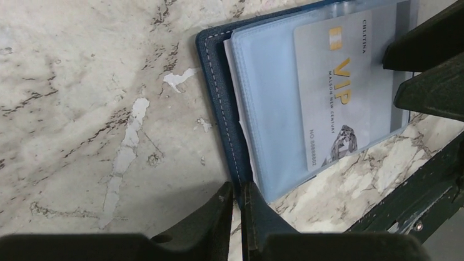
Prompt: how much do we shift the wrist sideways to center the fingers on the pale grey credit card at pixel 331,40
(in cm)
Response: 5 cm to the right

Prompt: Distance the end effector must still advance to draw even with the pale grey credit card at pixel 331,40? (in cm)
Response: 6 cm

